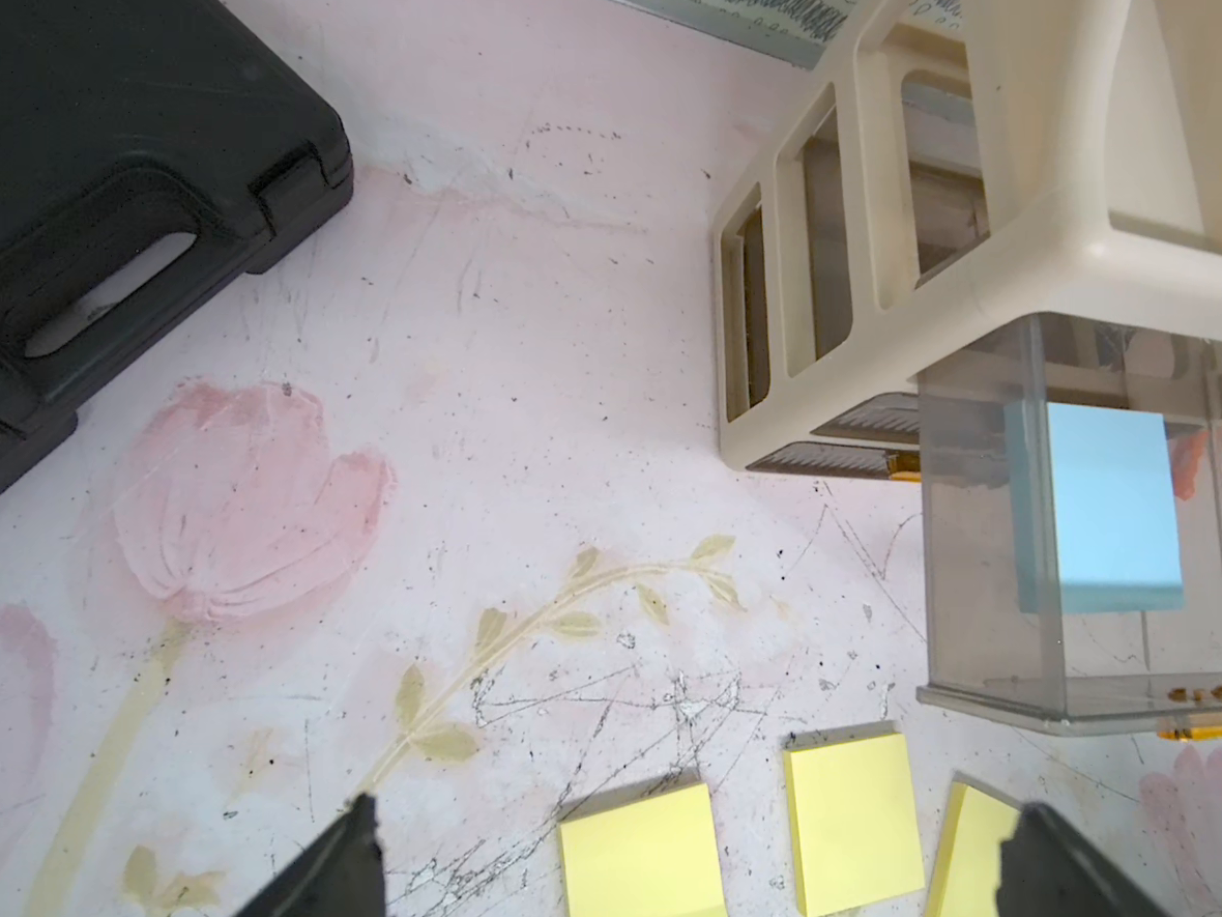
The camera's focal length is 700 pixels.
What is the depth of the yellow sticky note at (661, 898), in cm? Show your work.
True size ≈ 7.5 cm
Edges: (570, 914), (722, 888)
Size in pixels = sqrt((722 - 570)^2 + (914 - 888)^2) = 154 px
Depth = focal length * true size / size in pixels = 700 * 7.5 / 154 = 34.1 cm
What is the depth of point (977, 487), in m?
0.235
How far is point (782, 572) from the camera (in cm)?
41.3
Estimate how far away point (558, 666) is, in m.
0.356
